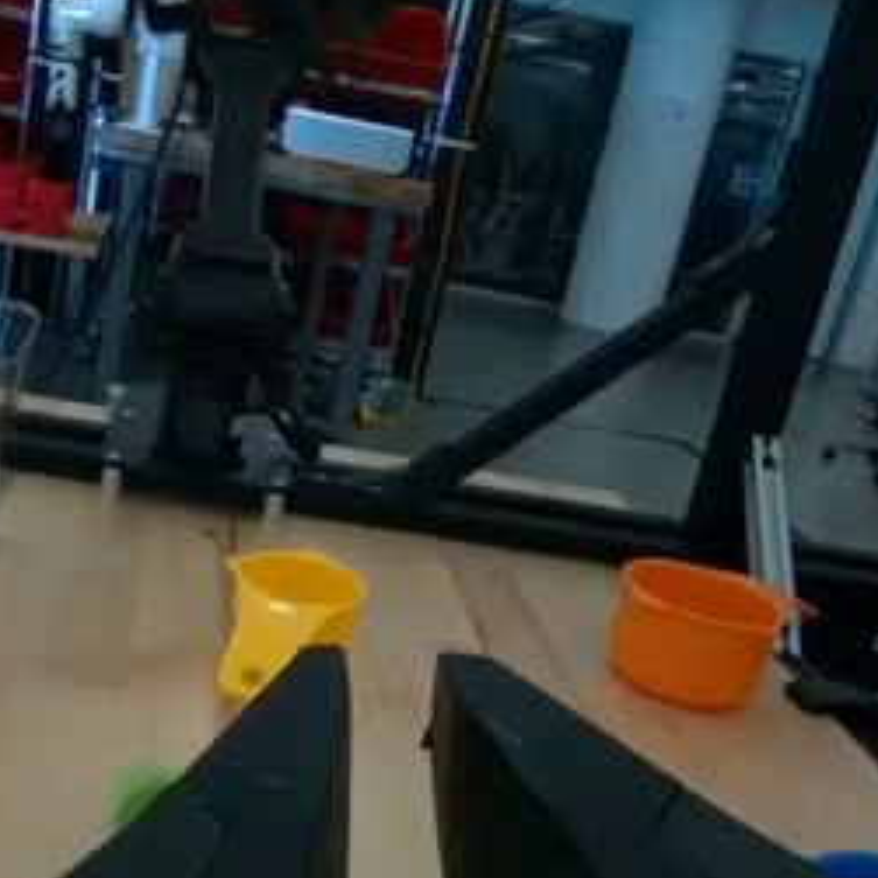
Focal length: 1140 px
The orange cup at <736, 606> appears at a camera distance of sixty-five centimetres.
Edge to edge, the orange cup at <736, 606> spans eight centimetres.
Taking depth into account, the yellow cup at <302, 617> and the orange cup at <736, 606> are twenty-seven centimetres apart.
